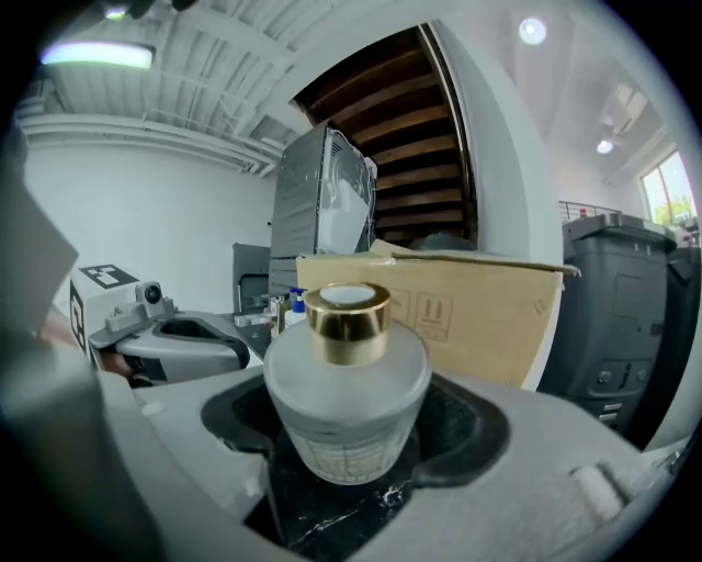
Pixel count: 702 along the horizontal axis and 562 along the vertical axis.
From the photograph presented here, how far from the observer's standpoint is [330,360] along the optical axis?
62mm

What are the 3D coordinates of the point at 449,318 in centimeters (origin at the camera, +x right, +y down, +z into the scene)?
(13.5, 5.4, 21.0)

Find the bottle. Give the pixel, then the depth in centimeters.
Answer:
(347,374), 6.0 centimeters

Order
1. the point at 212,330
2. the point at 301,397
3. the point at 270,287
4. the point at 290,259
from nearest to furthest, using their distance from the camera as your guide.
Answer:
the point at 301,397 < the point at 212,330 < the point at 290,259 < the point at 270,287

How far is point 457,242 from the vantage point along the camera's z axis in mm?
1013

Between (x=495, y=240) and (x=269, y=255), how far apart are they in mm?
2509

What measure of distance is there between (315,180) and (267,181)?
84.18 inches

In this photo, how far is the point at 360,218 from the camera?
1.01 meters

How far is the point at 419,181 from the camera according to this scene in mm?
1569

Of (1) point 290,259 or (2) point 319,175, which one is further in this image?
(1) point 290,259

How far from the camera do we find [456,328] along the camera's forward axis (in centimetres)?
20.6

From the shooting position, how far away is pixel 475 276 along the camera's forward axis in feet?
0.60

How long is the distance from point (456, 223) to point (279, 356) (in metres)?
2.36

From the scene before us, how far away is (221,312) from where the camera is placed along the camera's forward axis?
1.86 meters

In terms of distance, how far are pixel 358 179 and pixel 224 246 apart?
1969mm

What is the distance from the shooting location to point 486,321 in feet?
0.59

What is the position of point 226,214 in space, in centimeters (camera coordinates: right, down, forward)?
(-172.6, -90.2, 185.5)

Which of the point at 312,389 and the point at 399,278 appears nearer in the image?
the point at 312,389
